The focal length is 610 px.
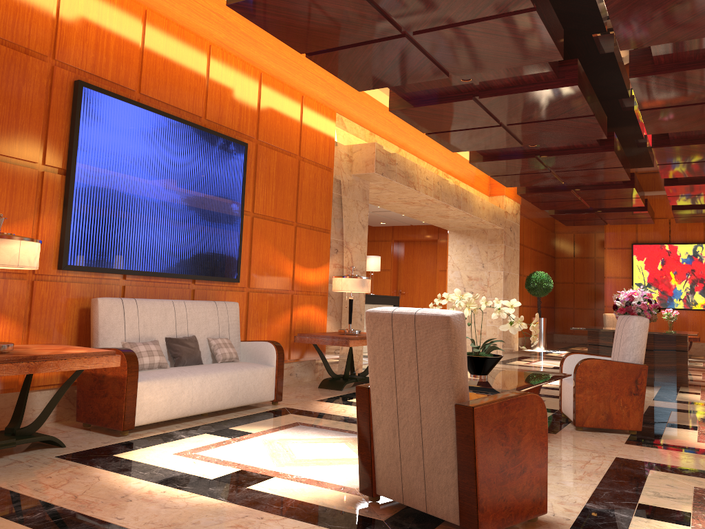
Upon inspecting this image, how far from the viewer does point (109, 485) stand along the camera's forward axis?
123 inches

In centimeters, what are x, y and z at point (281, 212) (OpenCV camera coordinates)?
(-80, -31, 695)

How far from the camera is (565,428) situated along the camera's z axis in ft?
16.9

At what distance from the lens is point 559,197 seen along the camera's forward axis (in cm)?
1245

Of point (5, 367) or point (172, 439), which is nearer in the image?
point (5, 367)

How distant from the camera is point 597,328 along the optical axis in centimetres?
872

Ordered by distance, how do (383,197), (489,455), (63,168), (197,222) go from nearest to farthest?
(489,455)
(63,168)
(197,222)
(383,197)

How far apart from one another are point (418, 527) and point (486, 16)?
3.87 meters

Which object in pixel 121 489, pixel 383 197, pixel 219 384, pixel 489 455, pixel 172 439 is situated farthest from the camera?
pixel 383 197

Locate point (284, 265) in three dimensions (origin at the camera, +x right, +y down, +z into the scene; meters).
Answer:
(-0.78, 0.29, 6.99)

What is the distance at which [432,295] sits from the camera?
1602cm

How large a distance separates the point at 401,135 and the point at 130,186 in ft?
18.2

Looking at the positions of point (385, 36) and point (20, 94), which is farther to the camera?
point (385, 36)

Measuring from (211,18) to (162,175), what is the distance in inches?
70.4

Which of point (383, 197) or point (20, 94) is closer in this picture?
point (20, 94)

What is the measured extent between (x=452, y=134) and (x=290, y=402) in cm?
428

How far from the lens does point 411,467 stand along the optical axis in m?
2.79

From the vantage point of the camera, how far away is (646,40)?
5.17 metres

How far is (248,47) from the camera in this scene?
21.4ft

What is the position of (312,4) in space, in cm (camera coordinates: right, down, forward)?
(-32, -184, 477)

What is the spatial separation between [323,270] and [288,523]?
201 inches

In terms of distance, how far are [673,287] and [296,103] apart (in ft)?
42.0

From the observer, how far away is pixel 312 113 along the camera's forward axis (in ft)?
24.7
